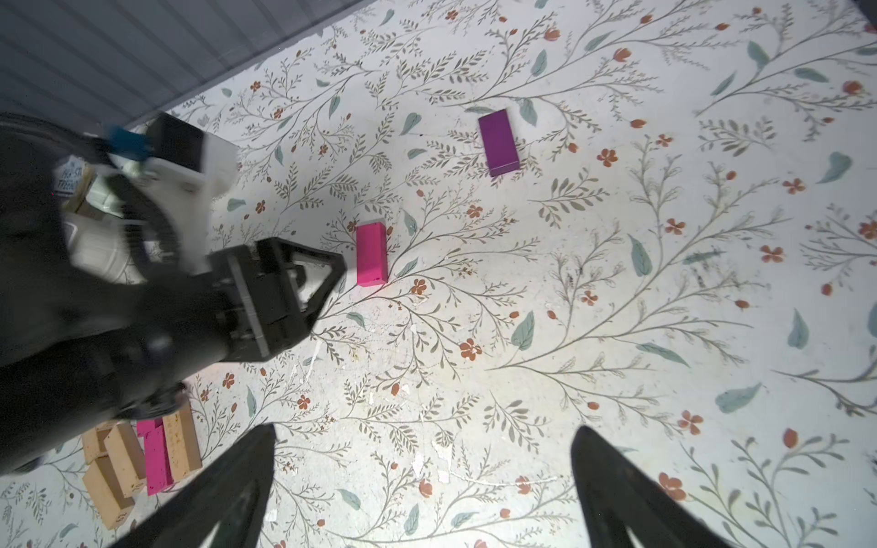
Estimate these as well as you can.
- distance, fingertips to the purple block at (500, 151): 272 millimeters.
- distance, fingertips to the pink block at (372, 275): 230 millimeters.
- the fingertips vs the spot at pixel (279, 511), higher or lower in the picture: Higher.
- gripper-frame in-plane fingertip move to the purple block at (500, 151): Right by 72 millimeters, up by 49 millimeters.
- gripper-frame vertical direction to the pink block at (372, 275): Down.
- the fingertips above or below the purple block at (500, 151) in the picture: Below.
